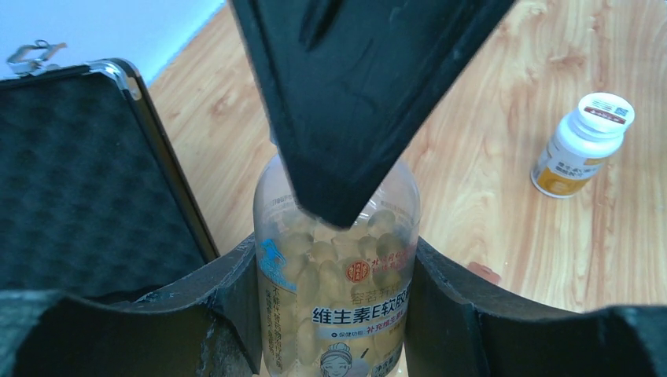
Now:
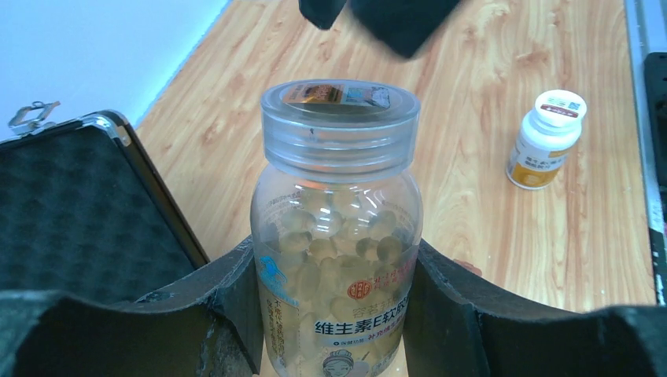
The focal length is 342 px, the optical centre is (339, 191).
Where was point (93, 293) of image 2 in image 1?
[83, 258]
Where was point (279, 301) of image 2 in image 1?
moved
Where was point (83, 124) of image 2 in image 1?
[91, 70]
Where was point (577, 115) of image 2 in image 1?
[624, 122]
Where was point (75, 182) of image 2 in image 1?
[75, 135]
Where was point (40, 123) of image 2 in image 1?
[42, 64]
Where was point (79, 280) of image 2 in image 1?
[69, 242]
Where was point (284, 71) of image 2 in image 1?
hidden
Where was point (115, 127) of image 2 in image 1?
[125, 78]
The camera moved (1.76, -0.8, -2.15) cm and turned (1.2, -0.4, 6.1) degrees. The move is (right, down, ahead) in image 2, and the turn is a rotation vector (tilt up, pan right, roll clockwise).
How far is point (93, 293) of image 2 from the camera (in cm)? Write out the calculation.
In image 1: (83, 258)
Lens distortion: small
Without the rotation = (83, 258) rotated by (-1.2, 0.4, -6.1) degrees = (94, 292)
Parallax in x = 94 - 93 = 1 px, too small to triangulate
Depth by eye ~ 32.5 cm
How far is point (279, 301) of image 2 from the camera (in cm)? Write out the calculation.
In image 1: it moved, so can't triangulate
Depth by eye ~ 9.2 cm
